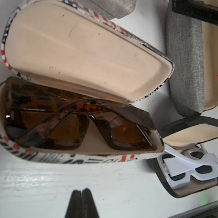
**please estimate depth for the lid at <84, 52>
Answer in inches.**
About 4.9 in

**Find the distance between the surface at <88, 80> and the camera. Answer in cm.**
About 15.2 cm

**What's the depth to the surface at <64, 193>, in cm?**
About 15.8 cm

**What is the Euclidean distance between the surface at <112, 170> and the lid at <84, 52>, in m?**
About 0.129 m

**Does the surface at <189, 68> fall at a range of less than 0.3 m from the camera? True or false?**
True

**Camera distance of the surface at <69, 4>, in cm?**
About 9.2 cm

